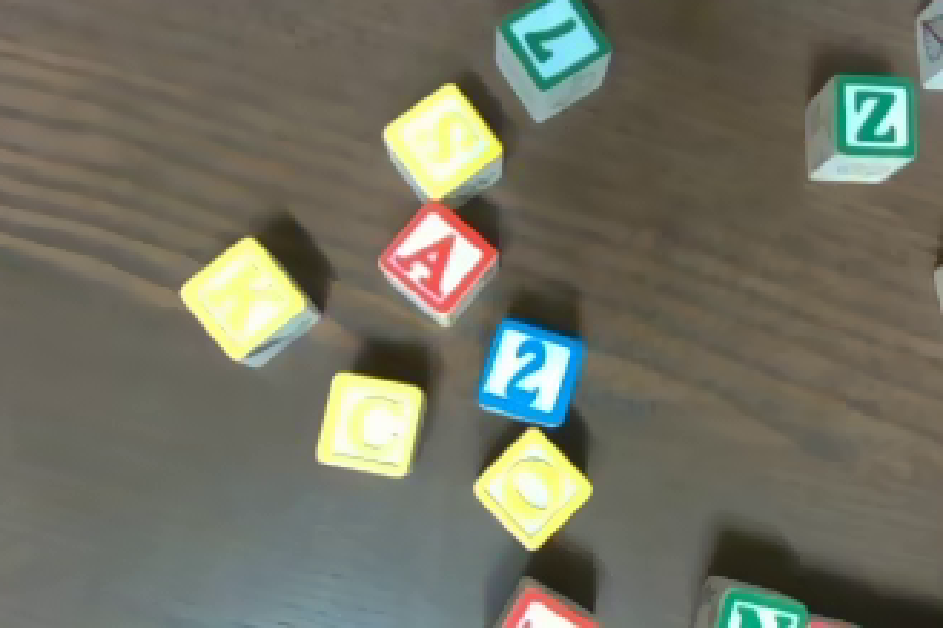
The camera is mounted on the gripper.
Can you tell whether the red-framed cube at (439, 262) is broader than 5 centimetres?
nope
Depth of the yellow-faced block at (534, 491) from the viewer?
approx. 30.7 centimetres
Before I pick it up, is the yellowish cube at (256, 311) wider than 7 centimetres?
nope
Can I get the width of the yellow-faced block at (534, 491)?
approx. 3.0 centimetres
